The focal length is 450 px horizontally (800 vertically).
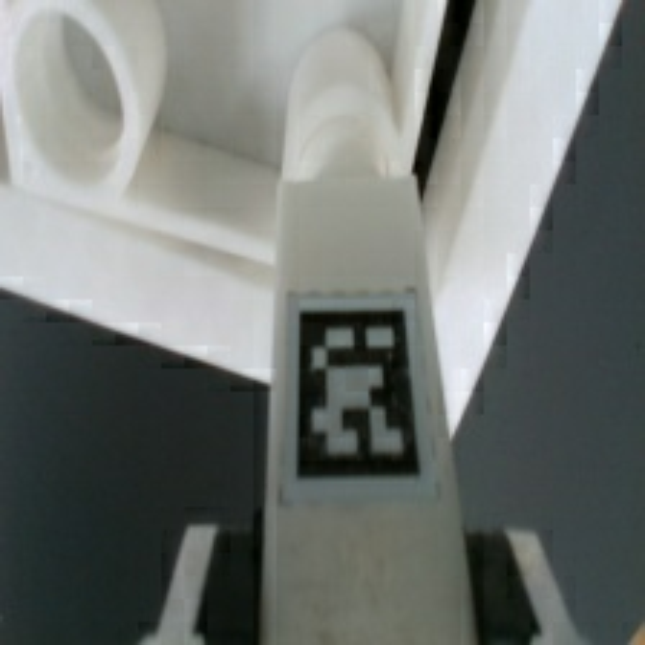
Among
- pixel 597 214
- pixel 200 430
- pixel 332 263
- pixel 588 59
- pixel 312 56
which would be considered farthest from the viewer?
pixel 200 430

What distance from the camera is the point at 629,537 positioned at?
21.8 cm

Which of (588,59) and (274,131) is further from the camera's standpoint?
(274,131)

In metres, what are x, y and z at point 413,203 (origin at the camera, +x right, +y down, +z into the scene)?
(0.016, -0.012, 0.087)

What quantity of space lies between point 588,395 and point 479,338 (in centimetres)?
7.9

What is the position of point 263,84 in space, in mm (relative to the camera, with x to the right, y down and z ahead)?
(-19, -40, 138)

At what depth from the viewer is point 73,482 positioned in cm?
19.9

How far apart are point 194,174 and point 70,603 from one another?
169mm

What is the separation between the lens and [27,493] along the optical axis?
20.2cm

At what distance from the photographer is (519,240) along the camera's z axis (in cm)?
12.5

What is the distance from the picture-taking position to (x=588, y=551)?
221 millimetres

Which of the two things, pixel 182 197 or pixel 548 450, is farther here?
pixel 548 450

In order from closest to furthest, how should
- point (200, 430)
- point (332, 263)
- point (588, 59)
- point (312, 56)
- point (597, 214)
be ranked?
1. point (332, 263)
2. point (588, 59)
3. point (312, 56)
4. point (597, 214)
5. point (200, 430)

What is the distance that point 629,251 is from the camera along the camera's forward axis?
16.2cm

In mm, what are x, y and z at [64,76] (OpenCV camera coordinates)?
(-75, -39, 130)

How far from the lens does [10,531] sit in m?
0.211

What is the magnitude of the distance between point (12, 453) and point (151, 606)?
0.077m

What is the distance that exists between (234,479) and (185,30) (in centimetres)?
11.1

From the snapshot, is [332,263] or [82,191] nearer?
[332,263]

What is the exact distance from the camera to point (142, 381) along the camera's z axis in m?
0.180

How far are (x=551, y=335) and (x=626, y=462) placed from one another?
6.0 cm

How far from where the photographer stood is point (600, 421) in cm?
19.1

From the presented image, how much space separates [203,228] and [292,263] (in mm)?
53
